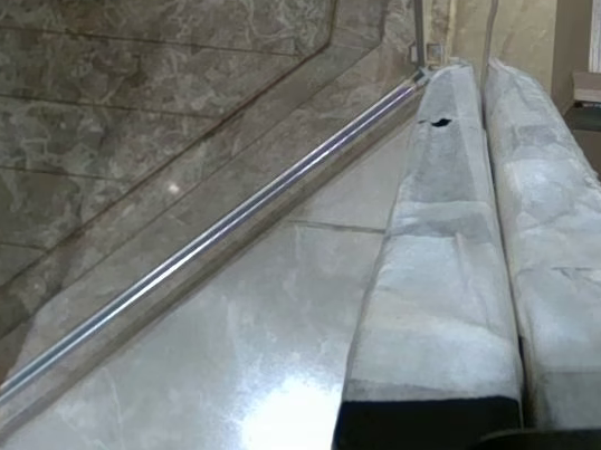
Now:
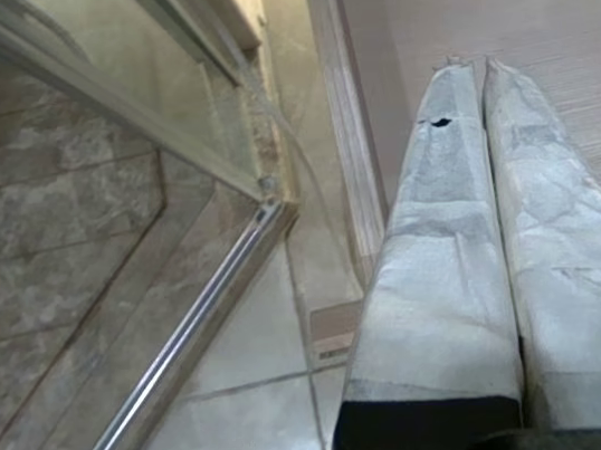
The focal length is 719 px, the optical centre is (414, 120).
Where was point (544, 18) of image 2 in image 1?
out of view
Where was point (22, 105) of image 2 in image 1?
out of view
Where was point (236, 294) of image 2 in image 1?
[371, 142]
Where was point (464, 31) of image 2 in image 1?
out of view
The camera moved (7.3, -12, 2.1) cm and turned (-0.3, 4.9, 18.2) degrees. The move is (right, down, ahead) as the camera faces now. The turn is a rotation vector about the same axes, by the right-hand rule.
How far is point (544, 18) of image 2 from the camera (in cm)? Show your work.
Same point in image 1: out of view, so can't triangulate
Depth by eye: about 52.8 cm
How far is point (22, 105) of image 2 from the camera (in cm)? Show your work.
Same point in image 1: out of view, so can't triangulate
Depth by eye: about 69.7 cm
